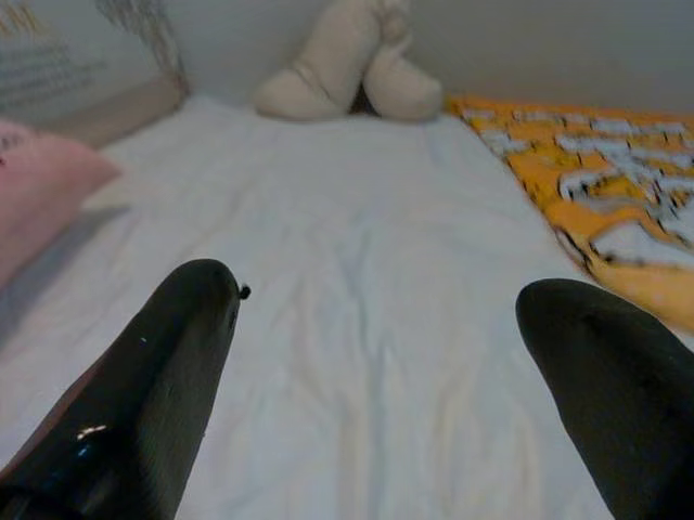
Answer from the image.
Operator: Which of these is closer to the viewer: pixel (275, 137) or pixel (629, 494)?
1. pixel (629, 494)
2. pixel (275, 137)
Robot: 1
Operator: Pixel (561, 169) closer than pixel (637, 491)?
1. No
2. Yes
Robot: 1
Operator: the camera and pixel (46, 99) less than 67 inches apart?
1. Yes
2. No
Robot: 1
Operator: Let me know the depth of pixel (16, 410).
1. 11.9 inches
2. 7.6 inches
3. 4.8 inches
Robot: 1
